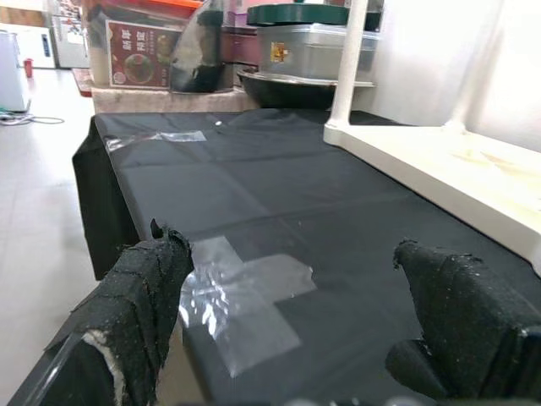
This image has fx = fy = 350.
the green-lidded container at (318, 43) camera distance = 0.890 m
the spot at pixel (93, 209) camera distance = 0.807 m
farther of the spot at pixel (494, 320) and the spot at pixel (247, 83) = The spot at pixel (247, 83)
the spot at pixel (499, 366) z distance from camera = 0.065 m
depth at the spot at pixel (219, 383) = 0.199 m
